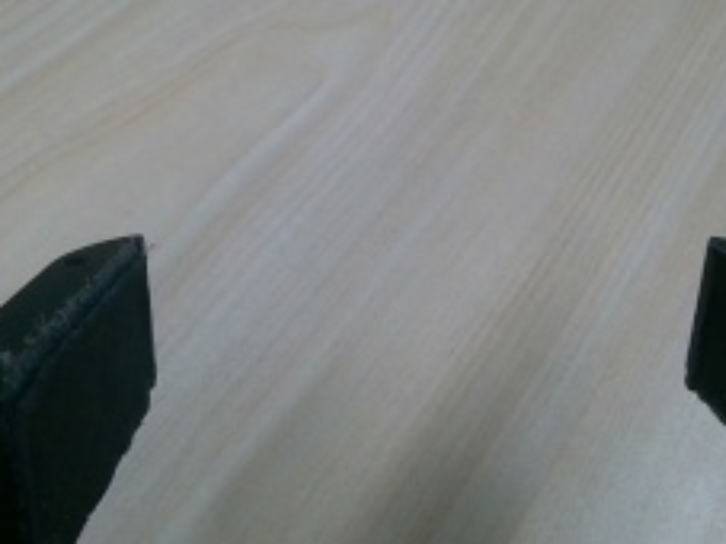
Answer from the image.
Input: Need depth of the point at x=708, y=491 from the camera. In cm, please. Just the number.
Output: 13.7
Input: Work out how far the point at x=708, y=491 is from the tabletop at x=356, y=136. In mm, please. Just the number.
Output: 109
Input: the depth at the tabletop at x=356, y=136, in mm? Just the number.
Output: 172
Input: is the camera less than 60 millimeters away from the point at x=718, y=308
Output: no
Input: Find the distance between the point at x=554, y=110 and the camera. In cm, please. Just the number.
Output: 18.1
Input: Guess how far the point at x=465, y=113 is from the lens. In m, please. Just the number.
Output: 0.179
